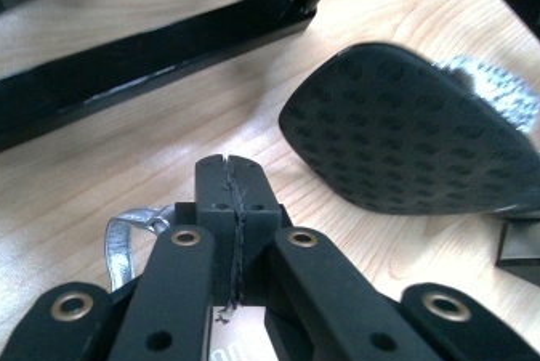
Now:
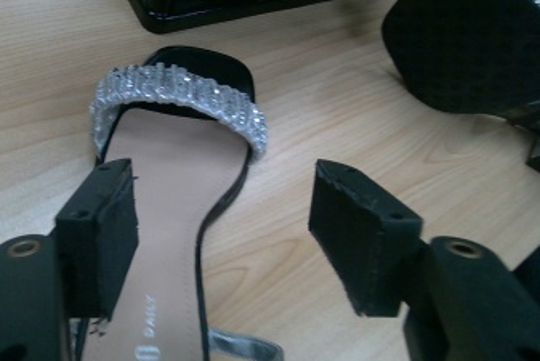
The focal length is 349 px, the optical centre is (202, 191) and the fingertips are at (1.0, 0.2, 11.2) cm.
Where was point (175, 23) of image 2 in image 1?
out of view
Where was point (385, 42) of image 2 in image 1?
[289, 142]
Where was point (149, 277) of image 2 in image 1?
out of view
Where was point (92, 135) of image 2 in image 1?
out of view
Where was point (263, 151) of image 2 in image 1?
out of view
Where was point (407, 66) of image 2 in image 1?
[325, 170]
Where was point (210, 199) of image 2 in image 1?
out of view
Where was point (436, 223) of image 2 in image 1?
out of view
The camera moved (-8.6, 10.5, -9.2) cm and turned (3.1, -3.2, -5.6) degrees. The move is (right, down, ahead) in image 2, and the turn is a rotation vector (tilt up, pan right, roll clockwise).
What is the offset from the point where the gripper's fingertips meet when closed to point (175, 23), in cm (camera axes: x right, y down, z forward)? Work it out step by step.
Same point in image 1: out of view, so can't triangulate
Depth by eye ≈ 24.0 cm
Right of the camera = (x − centre x) × depth ÷ focal length = (175 − 202) × 24.0 ÷ 349 = -1.9 cm
Down from the camera = (y − centre y) × depth ÷ focal length = (23 − 191) × 24.0 ÷ 349 = -11.6 cm
Offset = (right, down, depth) − fingertips = (-1.9, -11.6, 24.0) − (1.0, 0.2, 11.2) = (-2.9, -11.8, 12.8) cm
Between the fingers? no
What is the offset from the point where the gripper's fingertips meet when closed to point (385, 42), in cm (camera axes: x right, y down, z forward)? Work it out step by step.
Same point in image 1: (289, 142)
Lens distortion: small
Without the rotation = (289, 142) rotated by (-3.1, 3.2, 5.6) degrees = (313, 170)
Parallax in y = 170 − 42 = 128 px
Pixels from centre = 170 − 191 = -21 px
Depth = (focal length × move down − pixels from centre × move ahead) ÷ parallax = (349 × 10.5 − (-21) × (-9.2)) ÷ 128 = (3664.5 − 193.2) ÷ 128 = 3471.3 ÷ 128 = 27.1 cm
Right of the camera ≈ 14.4 cm
Down from the camera ≈ -11.7 cm
Offset = (right, down, depth) − fingertips = (14.4, -11.7, 27.1) − (1.0, 0.2, 11.2) = (13.4, -11.9, 15.9) cm
Between the fingers? no
